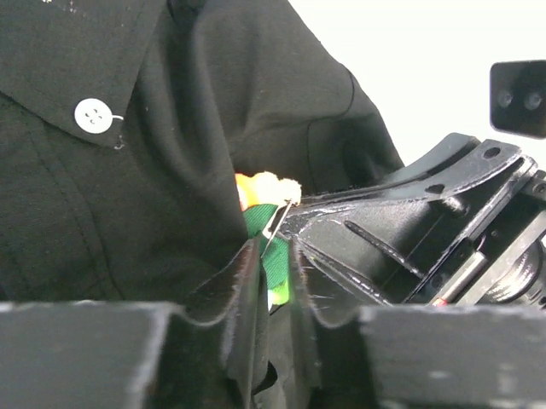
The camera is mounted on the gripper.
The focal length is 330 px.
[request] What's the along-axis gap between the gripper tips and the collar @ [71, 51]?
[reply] 2.3 cm
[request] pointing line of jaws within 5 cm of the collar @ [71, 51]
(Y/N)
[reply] N
